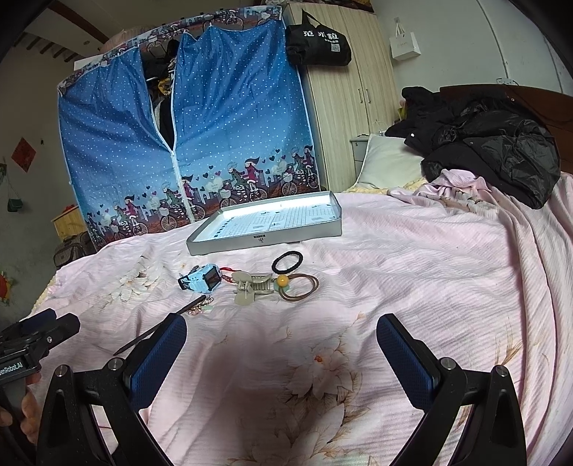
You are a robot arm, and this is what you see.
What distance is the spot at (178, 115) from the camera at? 1.02 meters.
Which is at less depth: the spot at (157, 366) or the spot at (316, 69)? The spot at (157, 366).
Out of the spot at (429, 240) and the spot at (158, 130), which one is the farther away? The spot at (158, 130).
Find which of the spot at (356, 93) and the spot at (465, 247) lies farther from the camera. The spot at (356, 93).
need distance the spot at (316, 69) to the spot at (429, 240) 1.29 meters.
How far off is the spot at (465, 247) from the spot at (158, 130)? 1.36 meters.
